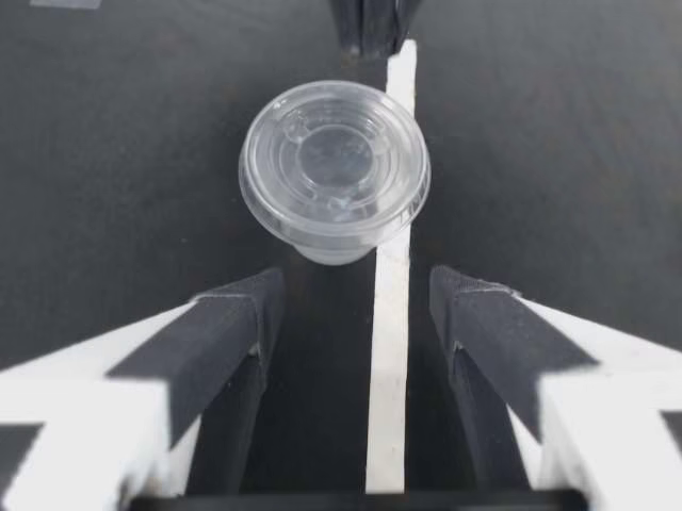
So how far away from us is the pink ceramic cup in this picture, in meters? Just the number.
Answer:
Pink ceramic cup not visible
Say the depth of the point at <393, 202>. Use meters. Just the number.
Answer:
0.157
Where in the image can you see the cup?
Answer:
<336, 171>
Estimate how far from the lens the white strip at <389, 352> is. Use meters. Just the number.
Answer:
0.171
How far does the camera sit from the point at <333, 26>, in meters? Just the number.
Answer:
0.216
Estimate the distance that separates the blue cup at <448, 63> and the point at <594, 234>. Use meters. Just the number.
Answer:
Not found
